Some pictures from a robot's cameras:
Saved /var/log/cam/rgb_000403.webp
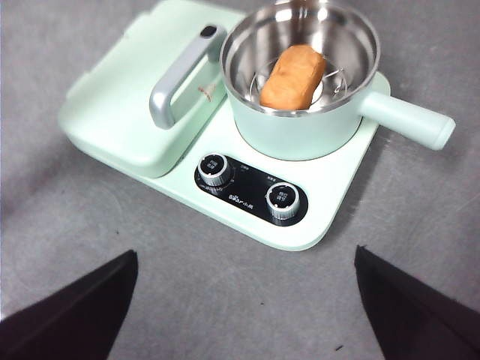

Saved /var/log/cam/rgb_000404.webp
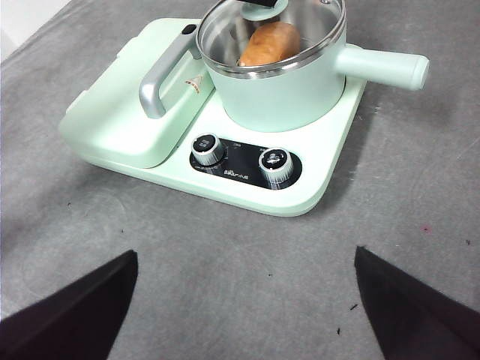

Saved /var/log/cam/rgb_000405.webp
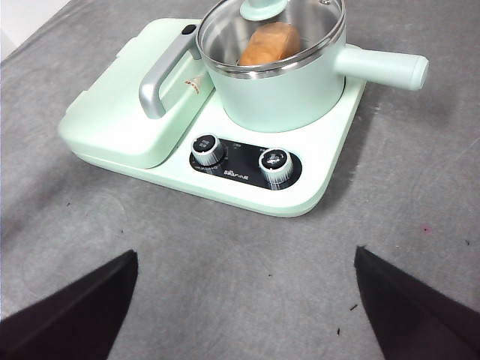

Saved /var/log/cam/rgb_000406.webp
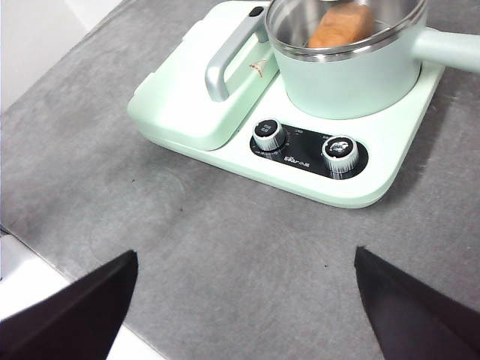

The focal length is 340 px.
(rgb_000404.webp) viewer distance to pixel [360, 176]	0.394 m.
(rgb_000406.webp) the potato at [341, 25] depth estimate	0.330 m.
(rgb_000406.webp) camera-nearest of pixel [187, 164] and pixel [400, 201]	Pixel [400, 201].
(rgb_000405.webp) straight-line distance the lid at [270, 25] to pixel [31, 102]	0.526 m.
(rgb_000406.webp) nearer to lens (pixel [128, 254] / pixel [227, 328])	Pixel [128, 254].
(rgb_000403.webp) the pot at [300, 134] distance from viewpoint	0.336 m.
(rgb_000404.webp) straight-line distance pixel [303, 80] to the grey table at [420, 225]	0.189 m.
